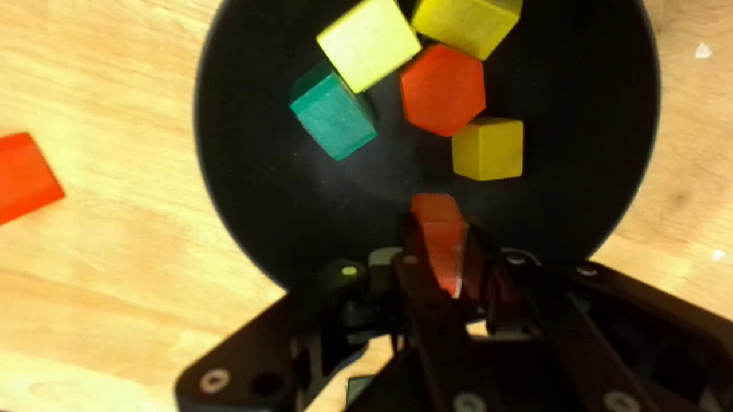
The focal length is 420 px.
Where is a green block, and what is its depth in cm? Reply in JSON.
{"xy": [335, 117], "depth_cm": 18.0}
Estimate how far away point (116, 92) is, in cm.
21.6
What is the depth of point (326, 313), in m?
0.10
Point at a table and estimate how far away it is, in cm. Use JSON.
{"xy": [121, 183], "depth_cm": 24.0}
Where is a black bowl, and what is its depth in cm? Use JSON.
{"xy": [246, 189], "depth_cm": 18.6}
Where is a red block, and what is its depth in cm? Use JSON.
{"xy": [440, 214], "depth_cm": 16.2}
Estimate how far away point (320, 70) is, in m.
0.19
